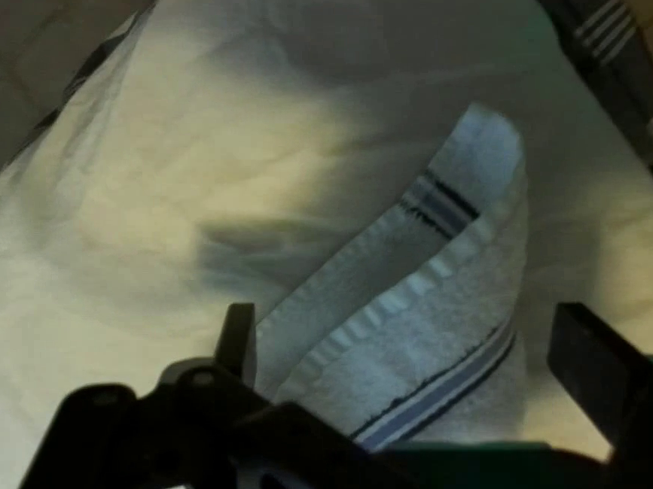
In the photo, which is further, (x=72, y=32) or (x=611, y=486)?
(x=72, y=32)

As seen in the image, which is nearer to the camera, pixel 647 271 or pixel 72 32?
pixel 647 271

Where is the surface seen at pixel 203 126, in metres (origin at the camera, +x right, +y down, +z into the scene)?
(-0.051, -0.049, 0.229)

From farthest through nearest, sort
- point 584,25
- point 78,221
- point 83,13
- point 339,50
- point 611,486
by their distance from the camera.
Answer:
1. point 83,13
2. point 584,25
3. point 78,221
4. point 339,50
5. point 611,486

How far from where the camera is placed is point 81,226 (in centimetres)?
24.5

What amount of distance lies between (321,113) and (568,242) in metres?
0.117

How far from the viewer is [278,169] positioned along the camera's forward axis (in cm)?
23.0

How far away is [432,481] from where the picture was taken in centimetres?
8.5

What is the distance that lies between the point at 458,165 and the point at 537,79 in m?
0.050

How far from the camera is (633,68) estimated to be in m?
0.489

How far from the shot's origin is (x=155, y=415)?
109mm

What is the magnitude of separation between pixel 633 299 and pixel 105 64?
0.834ft

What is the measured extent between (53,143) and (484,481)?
0.240 meters

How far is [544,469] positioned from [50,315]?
23.5 cm

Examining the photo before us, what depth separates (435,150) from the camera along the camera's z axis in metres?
0.227

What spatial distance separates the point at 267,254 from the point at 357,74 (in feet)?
0.271

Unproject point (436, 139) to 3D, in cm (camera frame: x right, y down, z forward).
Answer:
(4.4, -4.2, 22.6)

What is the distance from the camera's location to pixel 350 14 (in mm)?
220

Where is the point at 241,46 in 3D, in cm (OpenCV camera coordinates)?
(-3.4, -8.0, 22.2)

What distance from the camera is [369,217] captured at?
0.758 ft

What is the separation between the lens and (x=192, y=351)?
0.246 m

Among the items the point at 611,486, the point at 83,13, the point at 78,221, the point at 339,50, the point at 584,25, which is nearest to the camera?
the point at 611,486
